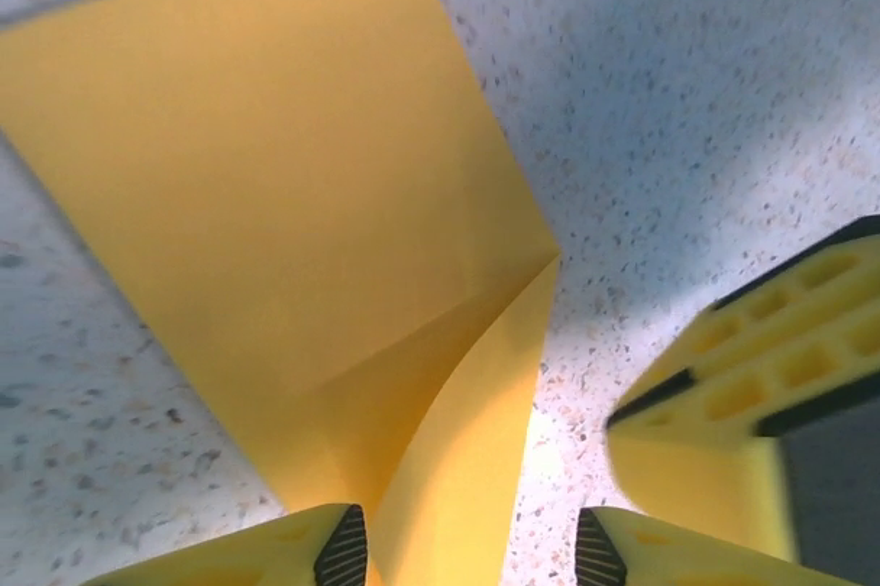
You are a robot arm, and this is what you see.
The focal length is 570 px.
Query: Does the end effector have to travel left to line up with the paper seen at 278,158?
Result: Yes.
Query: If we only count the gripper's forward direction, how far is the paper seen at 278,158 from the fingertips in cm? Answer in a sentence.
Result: Measured along the approach axis, the fingertips are short of the paper seen at 278,158 by 6.2 cm.
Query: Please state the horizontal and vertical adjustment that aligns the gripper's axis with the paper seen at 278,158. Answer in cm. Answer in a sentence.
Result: Aligning the claw with the paper seen at 278,158 in the end effector's frame takes 4.4 cm to the left and 4.9 cm up.
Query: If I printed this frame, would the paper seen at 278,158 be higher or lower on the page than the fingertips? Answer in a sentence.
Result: The paper seen at 278,158 is higher in the frame.
